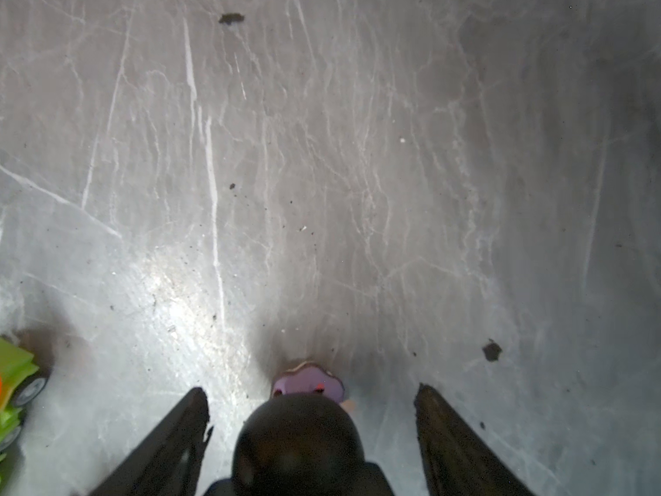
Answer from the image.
<question>Find the real distance, not the image one, between the tabletop at pixel x=311, y=162 and the black-and-lilac figurine at pixel x=295, y=437. (Unit: m) Answer in a sentence.</question>
<answer>A straight line from the tabletop at pixel x=311, y=162 to the black-and-lilac figurine at pixel x=295, y=437 would be 0.090 meters long.</answer>
<question>Find the depth of the surface at x=354, y=39. (Unit: m) Answer in a sentence.</question>
<answer>The surface at x=354, y=39 lies at roughly 0.118 meters from the camera.</answer>
<question>Which is farther away in this picture, the surface at x=202, y=364 or the black-and-lilac figurine at pixel x=295, y=437? Answer in a sentence.</question>
<answer>Of the pair the surface at x=202, y=364 and the black-and-lilac figurine at pixel x=295, y=437, the one farther out is the surface at x=202, y=364.</answer>
<question>0.25 meters — is the tabletop at pixel x=311, y=162 closer than that to the camera?</question>
<answer>Yes.</answer>
<question>What depth does the camera see the surface at x=333, y=336 at, in m? Answer in a sentence.</question>
<answer>The camera depth at the surface at x=333, y=336 is 0.124 meters.</answer>
